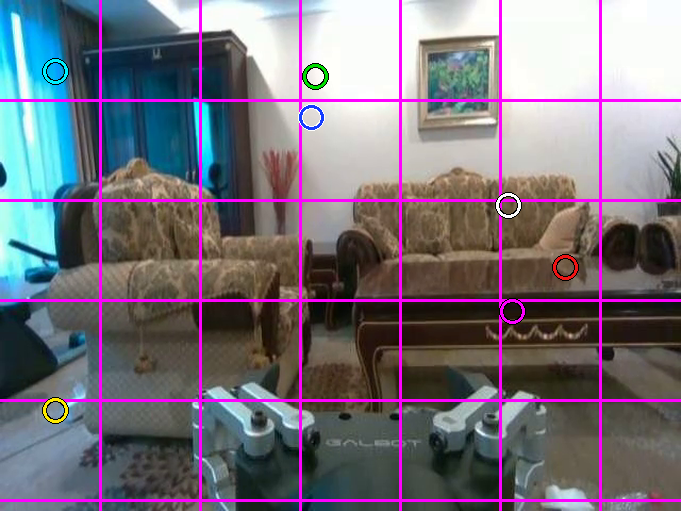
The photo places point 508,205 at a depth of 3.19 metres.
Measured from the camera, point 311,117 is 3.60 metres away.
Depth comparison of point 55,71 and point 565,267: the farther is point 55,71.
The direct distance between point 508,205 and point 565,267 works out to 1.20 metres.
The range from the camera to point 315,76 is 3.56 metres.
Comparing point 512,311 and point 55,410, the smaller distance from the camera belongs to point 512,311.
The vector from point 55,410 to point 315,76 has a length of 2.95 metres.
